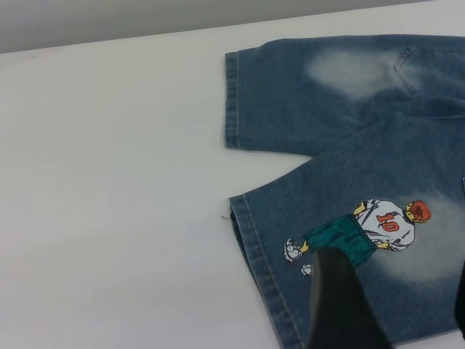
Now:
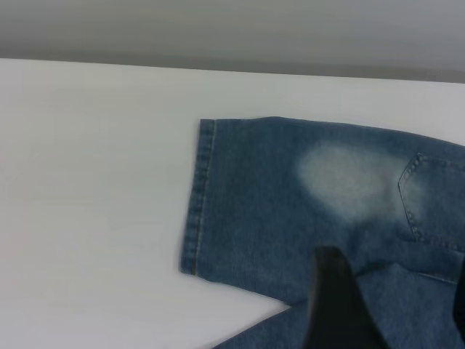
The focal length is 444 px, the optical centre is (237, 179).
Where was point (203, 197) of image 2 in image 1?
[235, 100]
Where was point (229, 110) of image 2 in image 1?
[247, 45]
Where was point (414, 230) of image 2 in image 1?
[414, 95]
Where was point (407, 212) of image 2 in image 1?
[405, 84]
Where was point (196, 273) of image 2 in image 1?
[238, 143]
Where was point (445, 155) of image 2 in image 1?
[432, 44]
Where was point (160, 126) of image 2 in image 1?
[194, 63]
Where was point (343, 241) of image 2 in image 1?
[353, 111]
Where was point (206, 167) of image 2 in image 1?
[235, 81]
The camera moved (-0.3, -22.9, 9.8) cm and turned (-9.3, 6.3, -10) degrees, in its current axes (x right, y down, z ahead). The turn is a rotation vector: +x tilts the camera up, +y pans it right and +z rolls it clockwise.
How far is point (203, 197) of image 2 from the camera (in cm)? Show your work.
In image 1: (235, 100)
Lens distortion: small
With the camera's turn undone = (235, 100) rotated by (9.3, -6.3, 10) degrees = (206, 19)
Parallax in y = 19 − 197 = -178 px
Pixels from centre = 19 − 179 = -160 px
Depth = (focal length × move down − pixels from centre × move ahead) / parallax = (444 × (-22.9) − (-160) × 9.8) / (-178) = (-10167.6 − (-1568)) / (-178) = -8599.6 / (-178) = 48.3 cm
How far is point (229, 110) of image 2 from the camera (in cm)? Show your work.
In image 1: (247, 45)
Lens distortion: small
With the camera's turn undone = (247, 45) rotated by (9.3, -6.3, 10) degrees = (229, -39)
Parallax in y = -39 − 110 = -149 px
Pixels from centre = -39 − 179 = -218 px
Depth = (focal length × move down − pixels from centre × move ahead) / parallax = (444 × (-22.9) − (-218) × 9.8) / (-149) = (-10167.6 − (-2136.4)) / (-149) = -8031.2 / (-149) = 53.9 cm
